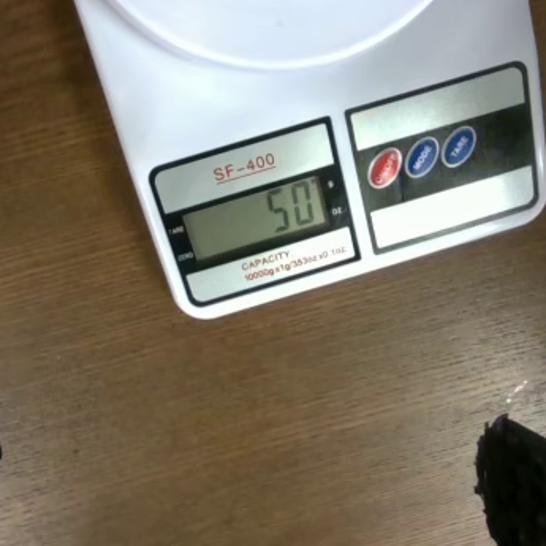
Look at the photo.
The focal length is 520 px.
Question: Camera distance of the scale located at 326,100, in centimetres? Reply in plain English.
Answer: From where the picture was taken, the scale located at 326,100 is about 18.2cm away.

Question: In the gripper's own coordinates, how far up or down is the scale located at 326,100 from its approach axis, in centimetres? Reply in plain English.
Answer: According to the wrist camera, the scale located at 326,100 sits relative to the claw's center line at 4.4cm up.

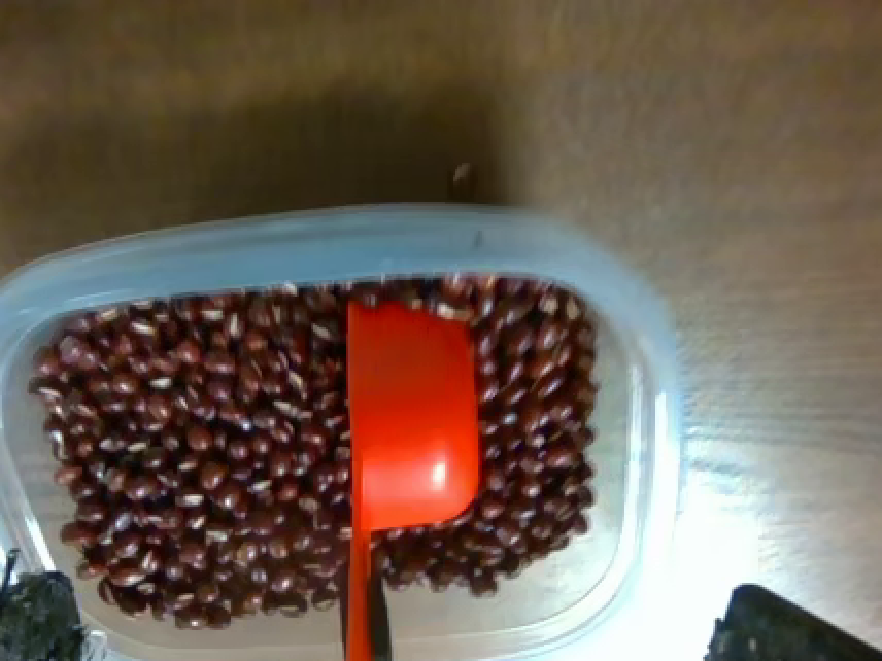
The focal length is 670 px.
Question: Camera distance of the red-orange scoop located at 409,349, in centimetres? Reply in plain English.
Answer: From where the picture was taken, the red-orange scoop located at 409,349 is about 15.1cm away.

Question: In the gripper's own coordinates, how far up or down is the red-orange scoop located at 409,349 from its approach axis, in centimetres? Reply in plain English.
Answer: According to the wrist camera, the red-orange scoop located at 409,349 sits relative to the claw's center line at 1.3cm up.

